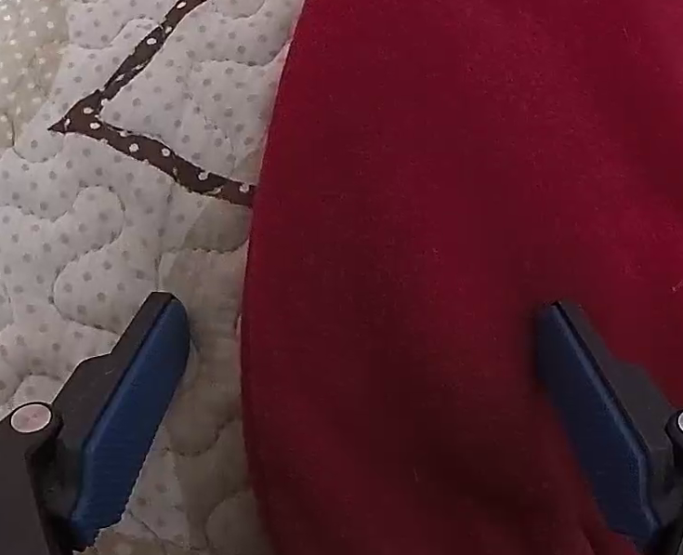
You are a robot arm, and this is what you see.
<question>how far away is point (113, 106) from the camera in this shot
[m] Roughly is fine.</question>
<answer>Approximately 0.13m.</answer>
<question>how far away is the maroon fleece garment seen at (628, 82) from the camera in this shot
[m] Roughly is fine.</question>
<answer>Approximately 0.13m.</answer>
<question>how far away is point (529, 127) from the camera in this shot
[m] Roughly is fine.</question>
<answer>Approximately 0.12m.</answer>
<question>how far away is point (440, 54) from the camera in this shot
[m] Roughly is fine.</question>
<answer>Approximately 0.13m.</answer>
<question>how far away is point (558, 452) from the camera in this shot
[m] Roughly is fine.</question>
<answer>Approximately 0.11m.</answer>
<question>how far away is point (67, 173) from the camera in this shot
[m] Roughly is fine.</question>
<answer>Approximately 0.12m.</answer>
